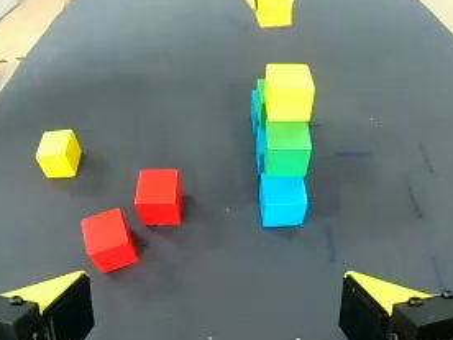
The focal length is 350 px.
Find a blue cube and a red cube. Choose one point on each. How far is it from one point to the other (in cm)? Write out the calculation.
Blue cube: pixel (281, 192), depth ≈ 23.8 cm
Red cube: pixel (158, 196), depth ≈ 24.0 cm
Gap in the image plane ≈ 8.6 cm
Depth gap = 24.0 - 23.8 = 0.2 cm
Distance = √(gap in the image plane² + depth gap²) = √(8.6² + 0.2²) = 8.6 cm
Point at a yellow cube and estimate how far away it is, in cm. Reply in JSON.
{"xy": [59, 151], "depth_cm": 27.1}
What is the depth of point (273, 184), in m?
0.242
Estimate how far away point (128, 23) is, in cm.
48.8
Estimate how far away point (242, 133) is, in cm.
32.2
